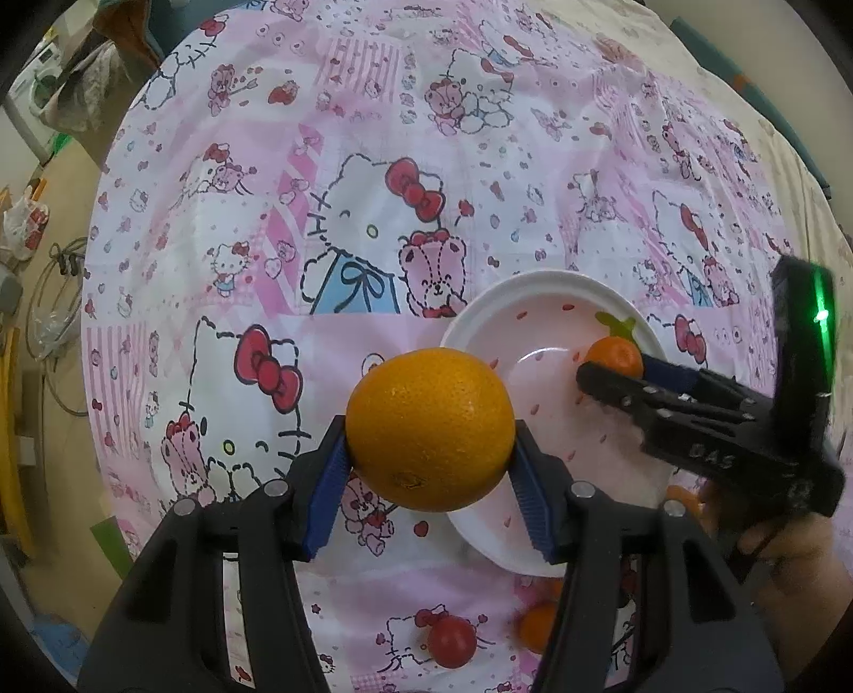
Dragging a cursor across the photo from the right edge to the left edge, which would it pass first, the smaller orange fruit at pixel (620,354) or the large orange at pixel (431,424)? The smaller orange fruit
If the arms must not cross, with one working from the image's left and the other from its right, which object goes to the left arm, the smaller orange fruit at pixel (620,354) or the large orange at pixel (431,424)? The large orange
